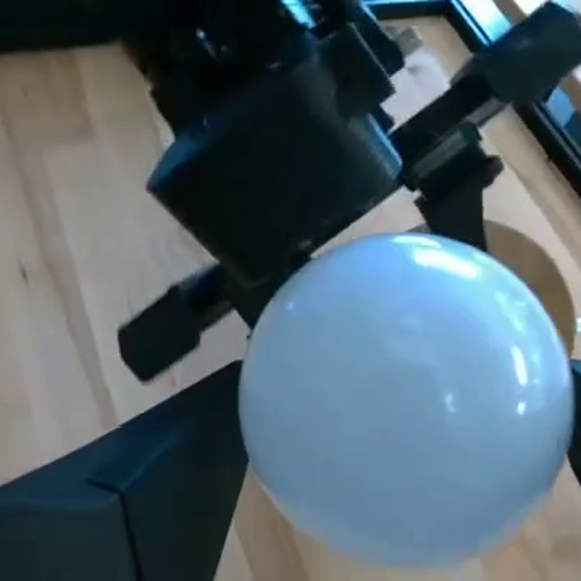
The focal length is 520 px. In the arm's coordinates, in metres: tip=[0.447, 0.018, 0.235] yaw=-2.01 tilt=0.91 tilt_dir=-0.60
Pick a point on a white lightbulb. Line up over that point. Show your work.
White lightbulb: pixel (409, 402)
Going straight down, the gripper lands at: (410, 381)
Offset right in the image ≈ -0.008 m
Offset up in the image ≈ -0.013 m
Image right, in the arm's axes = (cos(yaw), sin(yaw)) = (cos(-2.01), sin(-2.01)) = (-0.425, -0.905)
Image up, in the arm's axes = (-sin(yaw), cos(yaw)) = (0.905, -0.425)
Move = offset right * image right + offset up * image up = -0.008 * (-0.425, -0.905) + (-0.013) * (0.905, -0.425) = (-0.008, 0.013) m
Target = tip + move = (0.447, 0.018) + (-0.008, 0.013) = (0.439, 0.031) m
Distance to move = sqrt((-0.008)^2 + 0.013^2) = 0.015 m
Already lined up (within 0.02 m)? 0.015 < 0.02, so yes
